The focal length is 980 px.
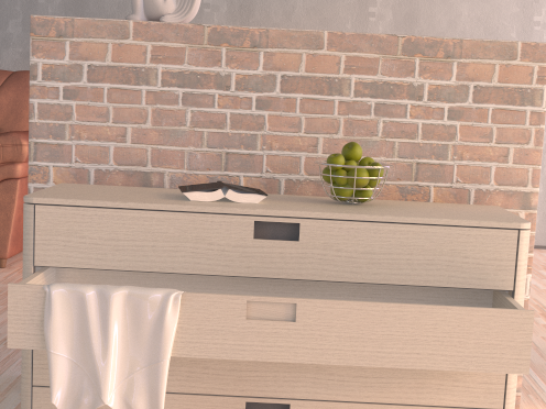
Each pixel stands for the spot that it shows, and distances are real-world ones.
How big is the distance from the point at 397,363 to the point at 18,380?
4.36 feet

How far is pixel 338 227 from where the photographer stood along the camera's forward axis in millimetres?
2252

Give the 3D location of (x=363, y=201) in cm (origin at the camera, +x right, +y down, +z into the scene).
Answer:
(23, -1, 245)

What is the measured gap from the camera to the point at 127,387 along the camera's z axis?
208cm

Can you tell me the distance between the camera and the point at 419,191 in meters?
2.70

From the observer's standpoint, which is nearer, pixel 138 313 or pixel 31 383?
pixel 138 313

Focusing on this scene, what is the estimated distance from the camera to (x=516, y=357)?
6.75 feet

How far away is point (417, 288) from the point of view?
2403 millimetres

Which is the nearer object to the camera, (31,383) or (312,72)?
(31,383)

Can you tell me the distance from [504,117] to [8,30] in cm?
440

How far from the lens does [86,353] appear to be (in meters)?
2.06

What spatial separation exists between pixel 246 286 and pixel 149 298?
41 cm

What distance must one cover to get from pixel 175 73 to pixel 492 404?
1208 millimetres

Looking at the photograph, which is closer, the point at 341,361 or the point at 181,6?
the point at 341,361

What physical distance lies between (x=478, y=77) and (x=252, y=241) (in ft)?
2.77

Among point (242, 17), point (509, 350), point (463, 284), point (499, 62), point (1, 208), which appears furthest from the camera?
point (242, 17)

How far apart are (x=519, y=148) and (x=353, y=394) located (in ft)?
2.84

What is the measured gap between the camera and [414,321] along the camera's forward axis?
6.75ft

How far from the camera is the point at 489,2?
6.22m

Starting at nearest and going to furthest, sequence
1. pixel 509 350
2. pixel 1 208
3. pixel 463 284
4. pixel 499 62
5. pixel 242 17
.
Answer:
pixel 509 350 → pixel 463 284 → pixel 499 62 → pixel 1 208 → pixel 242 17

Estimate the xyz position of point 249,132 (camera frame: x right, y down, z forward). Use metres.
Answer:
(-0.06, -0.20, 2.69)

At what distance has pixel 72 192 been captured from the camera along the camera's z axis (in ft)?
7.88

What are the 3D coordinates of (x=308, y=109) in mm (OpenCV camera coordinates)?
(98, -259, 2679)
